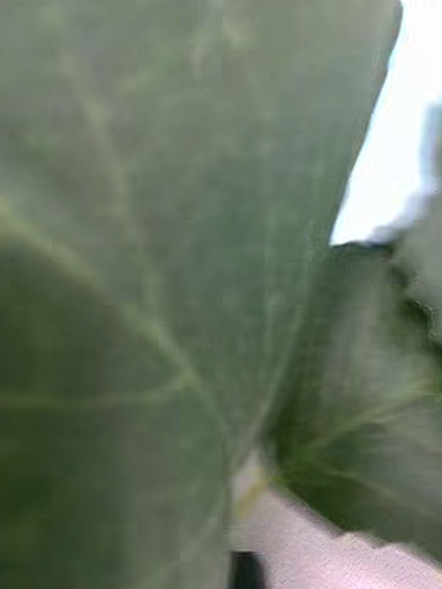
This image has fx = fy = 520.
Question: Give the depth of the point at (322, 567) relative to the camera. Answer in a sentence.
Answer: The depth of the point at (322, 567) is 107 millimeters.

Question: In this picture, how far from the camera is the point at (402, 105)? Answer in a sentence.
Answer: The point at (402, 105) appears at a camera distance of 121 millimeters.

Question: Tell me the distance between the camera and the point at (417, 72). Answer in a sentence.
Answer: The point at (417, 72) sits 122 millimeters from the camera.

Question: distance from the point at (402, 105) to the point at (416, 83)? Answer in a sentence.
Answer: The 3D distance between the point at (402, 105) and the point at (416, 83) comes to 6 millimeters.

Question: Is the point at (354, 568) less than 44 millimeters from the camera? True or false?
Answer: False.

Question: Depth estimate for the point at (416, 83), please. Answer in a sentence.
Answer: Seen from the camera, the point at (416, 83) lies at a depth of 122 millimeters.

